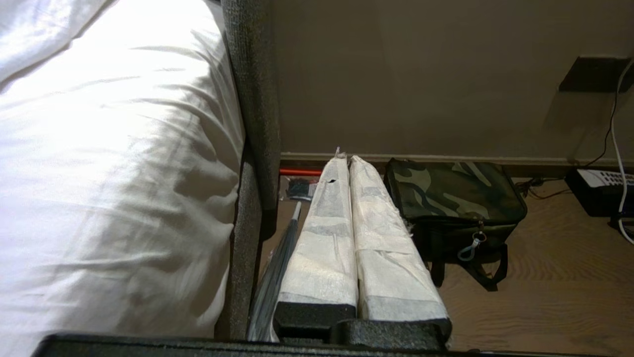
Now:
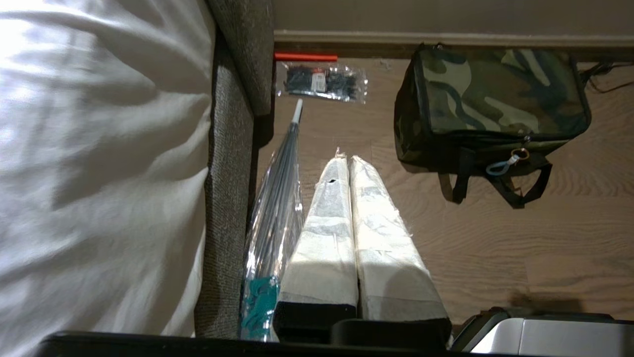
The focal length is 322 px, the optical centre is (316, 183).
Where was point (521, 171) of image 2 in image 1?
[490, 259]
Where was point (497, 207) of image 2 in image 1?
[473, 289]
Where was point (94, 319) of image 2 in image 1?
[177, 265]
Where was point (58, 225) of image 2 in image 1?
[172, 200]
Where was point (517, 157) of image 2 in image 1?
[478, 240]
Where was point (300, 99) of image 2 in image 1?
[299, 202]
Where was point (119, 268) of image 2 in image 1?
[190, 245]
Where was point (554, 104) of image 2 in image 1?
[498, 198]
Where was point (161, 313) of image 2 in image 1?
[202, 299]
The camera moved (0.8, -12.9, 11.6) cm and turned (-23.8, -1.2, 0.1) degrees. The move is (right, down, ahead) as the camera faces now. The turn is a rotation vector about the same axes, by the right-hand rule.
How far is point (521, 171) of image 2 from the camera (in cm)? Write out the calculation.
Match in image 1: (490, 259)
Lens distortion: small
Corrected for the turn = (490, 259) rotated by (23.8, 1.2, -0.1) degrees = (497, 123)
Disparity in y = 123 - 171 = -48 px
Pixels from centre = 123 - 183 = -60 px
Depth = (focal length * move down - pixels from centre * move ahead) / disparity = (322 * (-12.9) - (-60) * 11.6) / (-48) = (-4153.8 - (-696)) / (-48) = -3457.8 / (-48) = 72.0 cm
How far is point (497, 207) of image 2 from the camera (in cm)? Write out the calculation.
Match in image 1: (473, 289)
Lens distortion: small
Corrected for the turn = (473, 289) rotated by (23.8, 1.2, -0.1) degrees = (474, 152)
Disparity in y = 152 - 207 = -55 px
Pixels from centre = 152 - 183 = -31 px
Depth = (focal length * move down - pixels from centre * move ahead) / disparity = (322 * (-12.9) - (-31) * 11.6) / (-55) = (-4153.8 - (-359.6)) / (-55) = -3794.2 / (-55) = 69.0 cm
